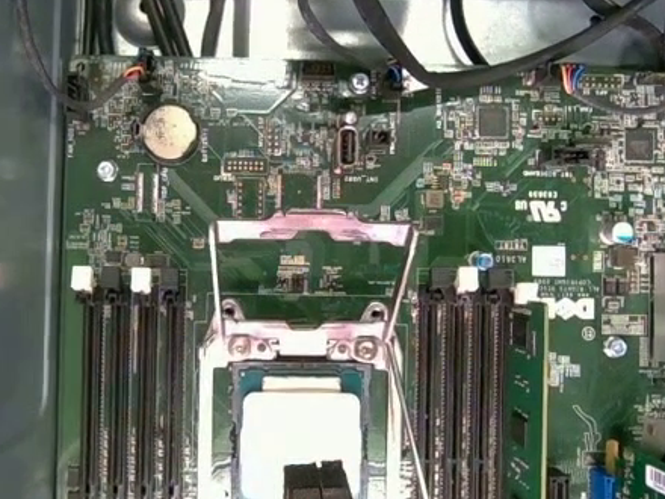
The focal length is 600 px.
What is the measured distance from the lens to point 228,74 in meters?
0.23

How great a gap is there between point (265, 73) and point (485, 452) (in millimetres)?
165

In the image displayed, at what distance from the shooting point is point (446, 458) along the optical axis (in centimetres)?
22.8

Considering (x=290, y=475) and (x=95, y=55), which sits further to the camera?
(x=95, y=55)

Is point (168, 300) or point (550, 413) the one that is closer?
point (168, 300)

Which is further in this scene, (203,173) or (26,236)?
(203,173)

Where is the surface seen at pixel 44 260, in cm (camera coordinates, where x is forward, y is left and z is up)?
(20.7, 10.3, -0.4)

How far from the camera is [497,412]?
228mm

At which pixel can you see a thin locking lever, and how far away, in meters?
(410,443), 0.227 meters

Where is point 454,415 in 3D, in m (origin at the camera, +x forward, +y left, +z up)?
(0.228, -0.045, -0.062)

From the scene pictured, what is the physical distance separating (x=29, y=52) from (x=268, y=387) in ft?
0.45

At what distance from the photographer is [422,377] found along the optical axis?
228 mm

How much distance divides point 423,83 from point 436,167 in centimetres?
3.2

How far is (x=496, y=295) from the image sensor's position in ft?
0.72

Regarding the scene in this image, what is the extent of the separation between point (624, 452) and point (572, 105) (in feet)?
0.43

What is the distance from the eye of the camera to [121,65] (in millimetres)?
221

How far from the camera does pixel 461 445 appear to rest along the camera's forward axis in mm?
228

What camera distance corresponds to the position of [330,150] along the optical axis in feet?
0.75

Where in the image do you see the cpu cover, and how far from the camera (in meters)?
(316, 229), 0.223 meters
